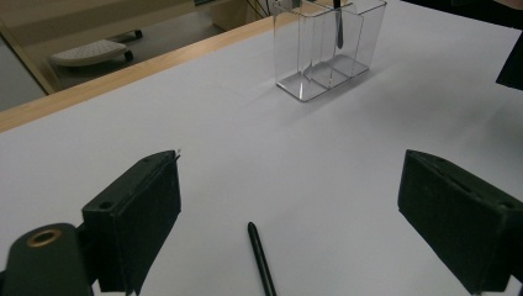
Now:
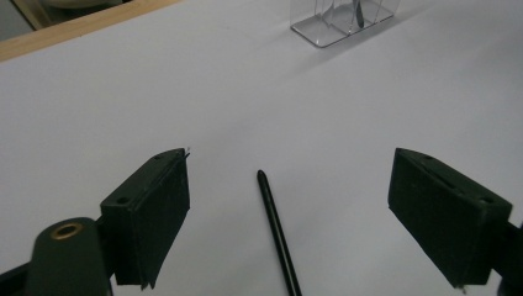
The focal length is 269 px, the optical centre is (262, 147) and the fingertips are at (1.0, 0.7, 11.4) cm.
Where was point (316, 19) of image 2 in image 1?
[299, 75]
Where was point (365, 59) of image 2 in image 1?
[345, 110]
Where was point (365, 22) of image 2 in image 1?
[343, 76]
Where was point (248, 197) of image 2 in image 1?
[239, 249]
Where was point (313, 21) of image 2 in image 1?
[297, 77]
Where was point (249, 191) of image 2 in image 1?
[239, 242]
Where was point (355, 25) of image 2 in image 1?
[334, 79]
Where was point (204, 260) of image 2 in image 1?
out of view
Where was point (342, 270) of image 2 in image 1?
out of view
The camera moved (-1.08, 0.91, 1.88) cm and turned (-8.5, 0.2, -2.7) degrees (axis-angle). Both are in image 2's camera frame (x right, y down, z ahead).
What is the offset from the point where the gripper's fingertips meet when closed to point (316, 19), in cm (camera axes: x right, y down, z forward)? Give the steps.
In image 1: (299, 75)
Lens distortion: small, but the shift is too small to rely on once the turn is undone
Depth ≈ 27.5 cm
Right of the camera ≈ 5.6 cm
Down from the camera ≈ -13.3 cm
Offset = (right, down, depth) - fingertips = (5.6, -13.3, 27.5) - (1.0, 0.7, 11.4) = (4.6, -14.0, 16.1) cm
Would the fingertips close on that exact spot? no
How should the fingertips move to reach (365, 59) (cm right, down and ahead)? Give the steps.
In image 1: (345, 110)
Lens distortion: small
With the camera's turn undone = (345, 110) rotated by (8.5, -0.2, 2.7) degrees = (349, 72)
Parallax in x = 349 - 365 = -16 px
Pixels from centre = 349 - 262 = 87 px
Depth = (focal length × move right - pixels from centre × move ahead) / parallax = (269 × (-1.08) - 87 × 1.88) / (-16) = (-290.52 - 163.56) / (-16) = -454.08 / (-16) = 28.4 cm
Right of the camera ≈ 11.0 cm
Down from the camera ≈ -9.4 cm
Offset = (right, down, depth) - fingertips = (11.0, -9.4, 28.4) - (1.0, 0.7, 11.4) = (10.0, -10.1, 17.0) cm
Would the fingertips close on that exact spot? no
